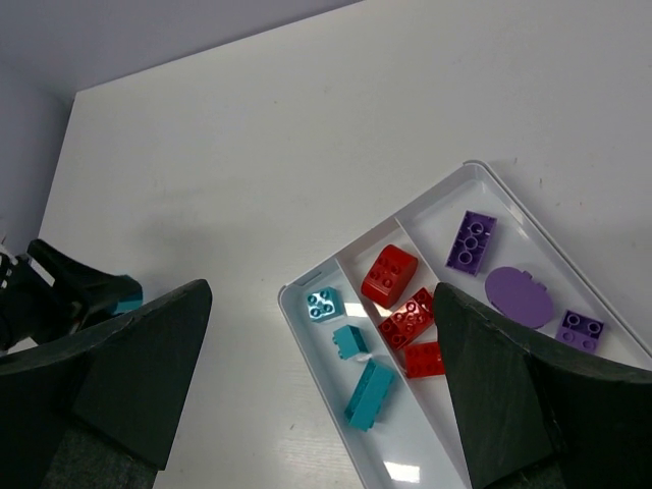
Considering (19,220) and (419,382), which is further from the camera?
(19,220)

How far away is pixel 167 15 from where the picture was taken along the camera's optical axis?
640 millimetres

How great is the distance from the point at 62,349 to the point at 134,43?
77.5cm

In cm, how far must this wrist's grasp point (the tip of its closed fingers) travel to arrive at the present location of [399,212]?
29.5

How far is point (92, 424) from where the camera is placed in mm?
80

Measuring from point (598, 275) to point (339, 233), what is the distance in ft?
0.89

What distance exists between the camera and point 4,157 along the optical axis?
0.73 meters

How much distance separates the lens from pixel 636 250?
1.205ft

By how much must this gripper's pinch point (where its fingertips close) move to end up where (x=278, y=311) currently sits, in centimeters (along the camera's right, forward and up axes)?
(-6.3, 34.2, -6.6)

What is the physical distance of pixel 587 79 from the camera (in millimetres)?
429

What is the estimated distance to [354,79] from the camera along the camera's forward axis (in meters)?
0.55

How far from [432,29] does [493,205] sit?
266 millimetres

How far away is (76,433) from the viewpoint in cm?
7.5

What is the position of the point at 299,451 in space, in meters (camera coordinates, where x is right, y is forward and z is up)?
(-0.038, 0.433, -0.228)

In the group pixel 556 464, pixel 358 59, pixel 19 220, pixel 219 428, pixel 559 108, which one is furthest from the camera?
pixel 19 220

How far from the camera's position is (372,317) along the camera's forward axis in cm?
42.8

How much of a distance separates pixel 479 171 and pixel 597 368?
0.38 meters

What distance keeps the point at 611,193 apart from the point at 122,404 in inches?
17.54

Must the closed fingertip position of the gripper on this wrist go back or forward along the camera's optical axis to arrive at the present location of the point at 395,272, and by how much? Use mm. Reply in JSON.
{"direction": "forward", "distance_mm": 252}

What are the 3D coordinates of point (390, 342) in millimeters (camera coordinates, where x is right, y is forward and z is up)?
(57, 408, -102)

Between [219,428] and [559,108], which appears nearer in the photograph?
[559,108]

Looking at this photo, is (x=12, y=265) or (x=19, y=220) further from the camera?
(x=19, y=220)

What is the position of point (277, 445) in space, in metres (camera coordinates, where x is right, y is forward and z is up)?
(-0.063, 0.444, -0.227)

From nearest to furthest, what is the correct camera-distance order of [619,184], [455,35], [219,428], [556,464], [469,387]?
[556,464]
[469,387]
[619,184]
[219,428]
[455,35]

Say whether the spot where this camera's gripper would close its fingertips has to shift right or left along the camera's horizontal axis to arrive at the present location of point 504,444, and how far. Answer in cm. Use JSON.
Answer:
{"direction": "right", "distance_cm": 4.2}

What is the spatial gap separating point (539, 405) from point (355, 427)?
1.124ft

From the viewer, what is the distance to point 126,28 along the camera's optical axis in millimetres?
665
